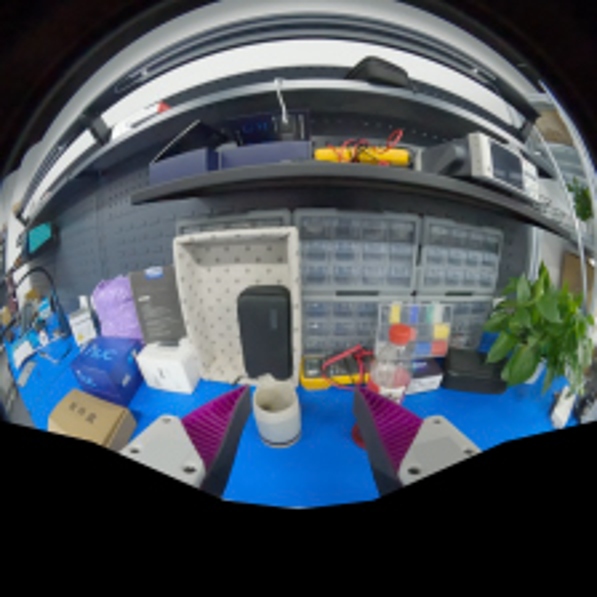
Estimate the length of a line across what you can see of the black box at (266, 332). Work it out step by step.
Physical size: about 13.0 cm
Edge pixels: (241, 334), (289, 331)
Apparent size = sqrt((289 - 241)^2 + (334 - 331)^2) = 48 px
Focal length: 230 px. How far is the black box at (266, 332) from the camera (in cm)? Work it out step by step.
Distance from the camera = focal length * physical size / apparent size = 230 * 13.0 / 48 = 62.3 cm
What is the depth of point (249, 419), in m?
0.538
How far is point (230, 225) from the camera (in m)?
0.625
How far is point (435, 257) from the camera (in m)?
0.591
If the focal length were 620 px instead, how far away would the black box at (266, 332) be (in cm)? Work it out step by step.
Distance from the camera = focal length * physical size / apparent size = 620 * 13.0 / 48 = 167.9 cm
